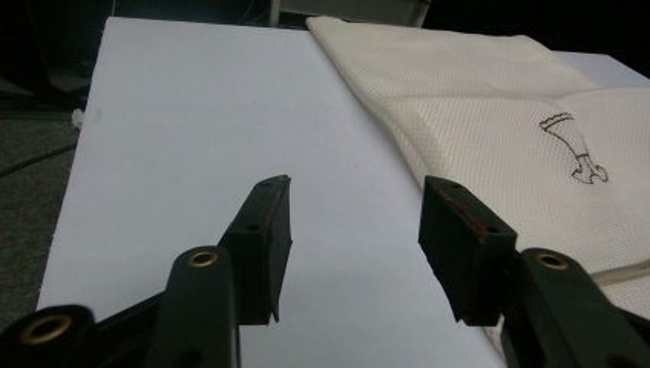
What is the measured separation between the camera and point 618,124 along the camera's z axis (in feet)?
1.137

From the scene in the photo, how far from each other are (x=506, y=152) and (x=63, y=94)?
117.9 cm

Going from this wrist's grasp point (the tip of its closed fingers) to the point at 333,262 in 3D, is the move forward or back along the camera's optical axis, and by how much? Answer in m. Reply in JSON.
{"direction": "forward", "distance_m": 0.075}

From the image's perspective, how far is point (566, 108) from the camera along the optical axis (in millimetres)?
334

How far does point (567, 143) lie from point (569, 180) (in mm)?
43

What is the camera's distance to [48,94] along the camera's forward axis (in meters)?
0.950

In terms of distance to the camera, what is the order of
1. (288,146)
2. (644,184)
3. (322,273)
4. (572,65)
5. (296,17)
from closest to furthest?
(322,273)
(288,146)
(644,184)
(572,65)
(296,17)

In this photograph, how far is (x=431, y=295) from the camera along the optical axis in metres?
0.187

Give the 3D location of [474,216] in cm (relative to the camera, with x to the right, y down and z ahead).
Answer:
(3.5, 0.8, 7.8)

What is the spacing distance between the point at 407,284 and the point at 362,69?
0.228 metres

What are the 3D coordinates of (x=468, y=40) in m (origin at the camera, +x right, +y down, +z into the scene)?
(0.207, -0.207, 0.478)

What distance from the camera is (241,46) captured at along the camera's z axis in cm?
33.6

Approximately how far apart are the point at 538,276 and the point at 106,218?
0.198 m

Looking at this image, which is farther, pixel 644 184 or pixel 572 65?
pixel 572 65

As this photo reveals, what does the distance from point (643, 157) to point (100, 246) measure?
472 millimetres

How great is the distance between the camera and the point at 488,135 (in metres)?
0.280

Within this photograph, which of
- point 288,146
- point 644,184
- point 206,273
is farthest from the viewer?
point 644,184

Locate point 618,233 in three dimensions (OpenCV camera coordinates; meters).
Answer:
(0.225, 0.038, 0.253)

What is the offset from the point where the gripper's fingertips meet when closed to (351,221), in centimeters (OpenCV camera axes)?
(0.7, 1.6, 9.8)

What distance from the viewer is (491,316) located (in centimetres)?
7.6

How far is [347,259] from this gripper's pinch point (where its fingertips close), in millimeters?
86

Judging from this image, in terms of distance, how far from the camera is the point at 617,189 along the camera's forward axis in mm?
293

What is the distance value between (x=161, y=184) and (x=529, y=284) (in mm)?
197

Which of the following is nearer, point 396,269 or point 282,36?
point 396,269

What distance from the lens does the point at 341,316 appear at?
168 mm

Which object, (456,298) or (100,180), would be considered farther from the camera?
(100,180)

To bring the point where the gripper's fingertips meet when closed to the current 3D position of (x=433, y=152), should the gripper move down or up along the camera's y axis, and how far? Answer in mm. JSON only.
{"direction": "up", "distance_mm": 30}
